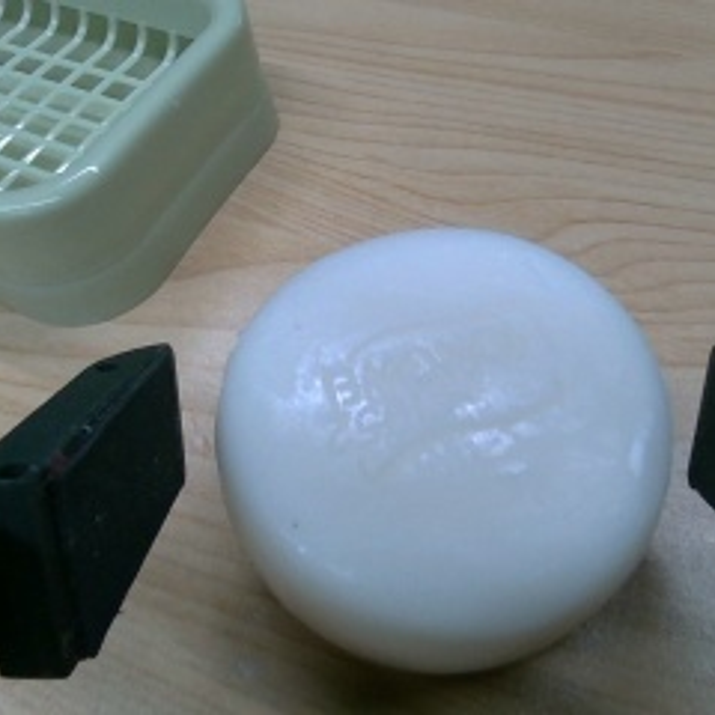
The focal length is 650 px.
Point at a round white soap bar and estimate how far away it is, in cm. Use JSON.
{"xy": [442, 415], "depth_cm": 8.7}
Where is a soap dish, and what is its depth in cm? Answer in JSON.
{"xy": [19, 141], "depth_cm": 15.2}
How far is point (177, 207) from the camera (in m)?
0.14
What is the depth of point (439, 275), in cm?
9.8
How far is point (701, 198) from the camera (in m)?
0.15
